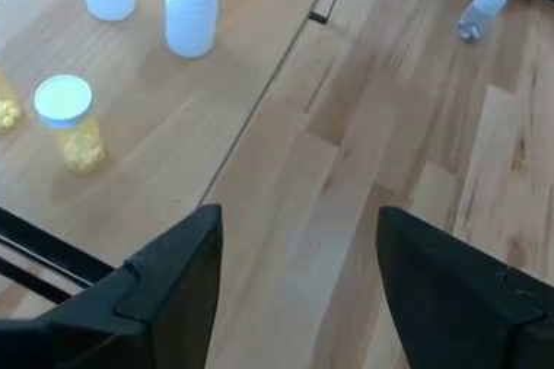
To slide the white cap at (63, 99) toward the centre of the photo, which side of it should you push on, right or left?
left
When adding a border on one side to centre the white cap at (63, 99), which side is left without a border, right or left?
right
